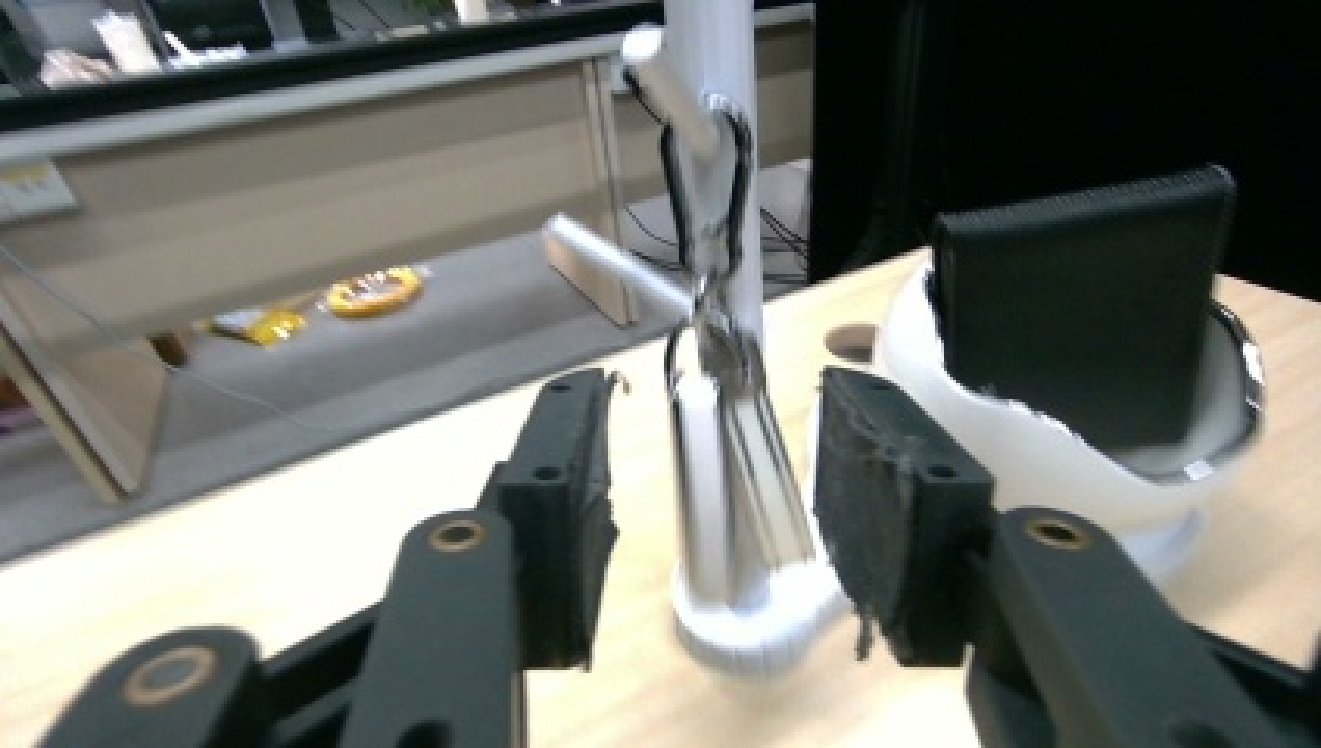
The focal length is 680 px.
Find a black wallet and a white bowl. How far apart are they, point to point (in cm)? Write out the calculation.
Black wallet: pixel (1076, 272), depth ≈ 23.7 cm
White bowl: pixel (1138, 490), depth ≈ 22.2 cm
Difference in the image plane ≈ 7.5 cm
Depth difference = 23.7 − 22.2 = 1.5 cm
Distance = √(difference in the image plane² + depth difference²) = √(7.5² + 1.5²) = 7.6 cm
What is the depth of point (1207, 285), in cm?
24.0
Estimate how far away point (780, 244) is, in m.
2.04
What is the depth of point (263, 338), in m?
1.97
